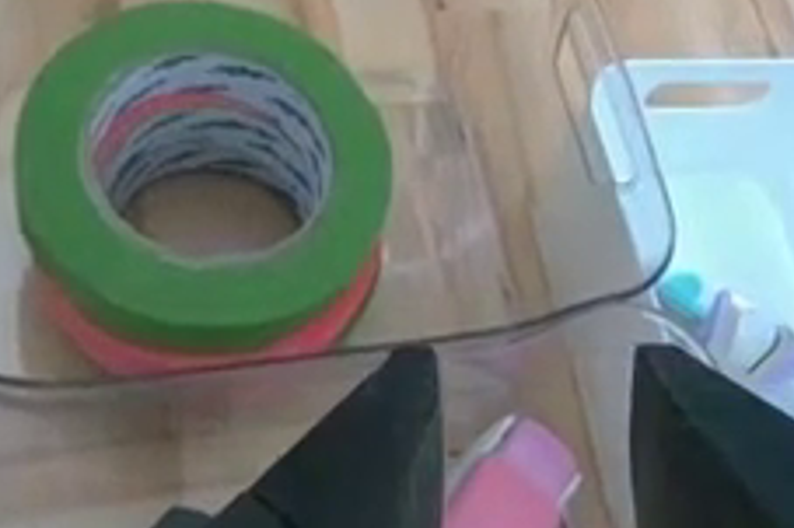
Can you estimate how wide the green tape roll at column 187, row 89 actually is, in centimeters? 11.9 centimeters
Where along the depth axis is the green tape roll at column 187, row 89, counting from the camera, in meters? 0.399 meters
